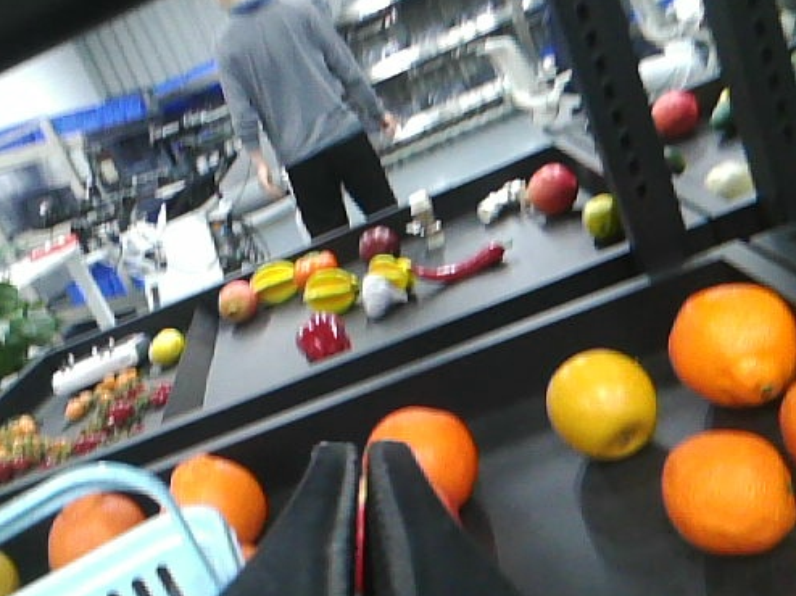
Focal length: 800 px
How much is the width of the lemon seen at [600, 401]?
87 mm

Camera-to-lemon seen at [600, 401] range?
608 mm

